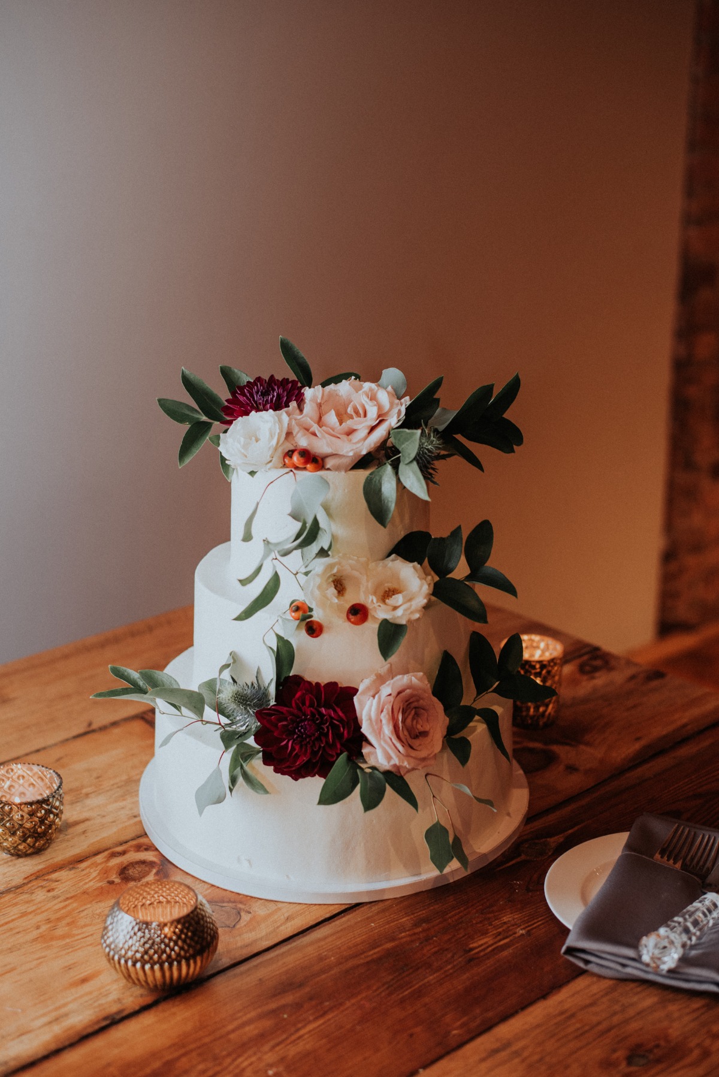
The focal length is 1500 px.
- How far away does the textured gold candle holder at pixel (159, 934) sit from the point where this was shot? Roughly is fine.
- 1.01 m
- What's the depth to the white cake board at pixel (334, 895)? Roughly is fine.
- 1.11 m
- 0.2 m: is the textured gold candle holder at pixel (159, 934) wider than that? (Y/N)
- N
- What size is the blush pink rose at pixel (347, 421) along its longest edge? Roughly is fine.
- 0.09 m
- Grasp planning: width of the white wedding cake at pixel (335, 652)? Roughly is fine.
- 0.30 m
- what depth is the blush pink rose at pixel (347, 421) at
Roughly is fine.
- 1.08 m
